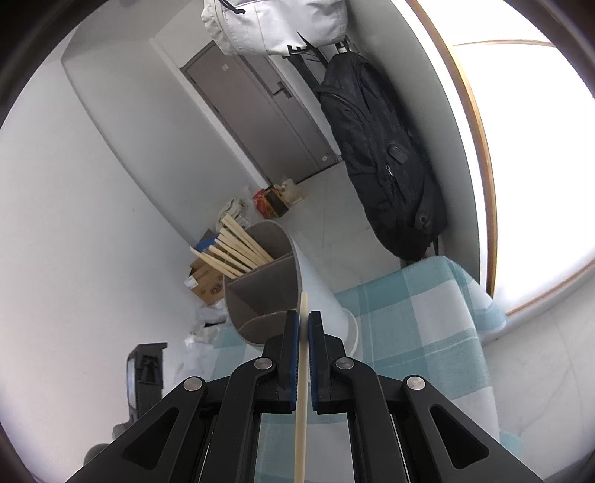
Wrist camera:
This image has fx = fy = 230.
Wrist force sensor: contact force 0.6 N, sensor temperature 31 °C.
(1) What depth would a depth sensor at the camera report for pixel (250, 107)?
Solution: 201 centimetres.
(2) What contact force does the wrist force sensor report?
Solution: 0.6 N
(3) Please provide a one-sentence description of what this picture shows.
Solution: A robotic gripper holds a thin wooden stick above a table with a checked cloth, on which stands a container of similar sticks, with bags hanging nearby and a closed door in the background.
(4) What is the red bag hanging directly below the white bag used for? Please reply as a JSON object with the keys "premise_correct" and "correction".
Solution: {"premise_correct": false, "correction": "The bag hanging below the white one is black, not red, and its use cannot be determined from the picture."}
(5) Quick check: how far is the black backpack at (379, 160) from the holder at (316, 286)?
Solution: 25 centimetres.
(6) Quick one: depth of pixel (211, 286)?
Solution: 119 centimetres.
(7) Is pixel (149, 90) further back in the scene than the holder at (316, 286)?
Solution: Yes.
